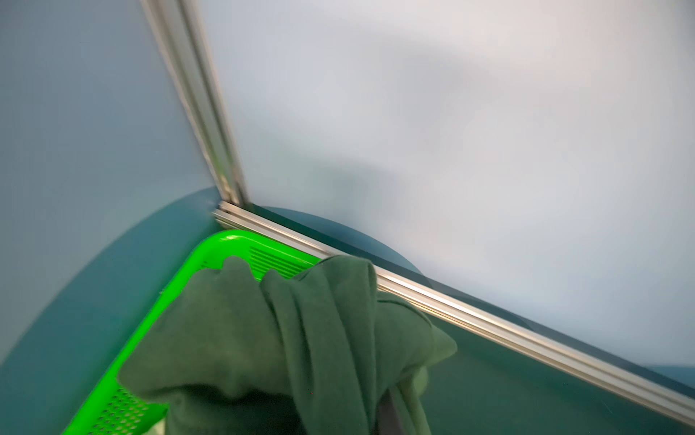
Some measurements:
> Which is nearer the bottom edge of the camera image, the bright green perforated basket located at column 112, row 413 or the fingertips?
The bright green perforated basket located at column 112, row 413 is nearer the bottom of the camera image than the fingertips.
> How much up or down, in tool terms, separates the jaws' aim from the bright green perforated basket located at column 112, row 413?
Moving 0.234 m down aligns it.
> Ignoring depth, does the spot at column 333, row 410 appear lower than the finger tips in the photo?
Yes.
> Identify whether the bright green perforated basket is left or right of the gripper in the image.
Pretty sure it's left.
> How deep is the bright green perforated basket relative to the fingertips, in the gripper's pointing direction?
Looks like 0.111 m.
